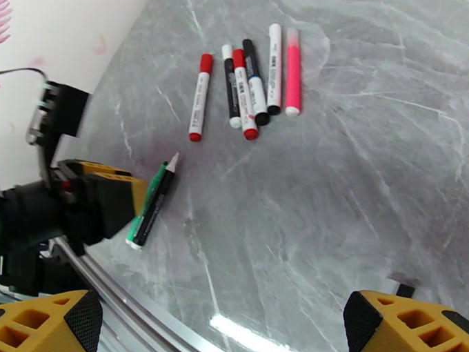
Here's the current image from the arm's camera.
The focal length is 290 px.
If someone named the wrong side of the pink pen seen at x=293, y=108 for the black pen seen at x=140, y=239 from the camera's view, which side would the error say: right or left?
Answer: right
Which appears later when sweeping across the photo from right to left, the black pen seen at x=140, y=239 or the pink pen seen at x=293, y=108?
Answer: the black pen
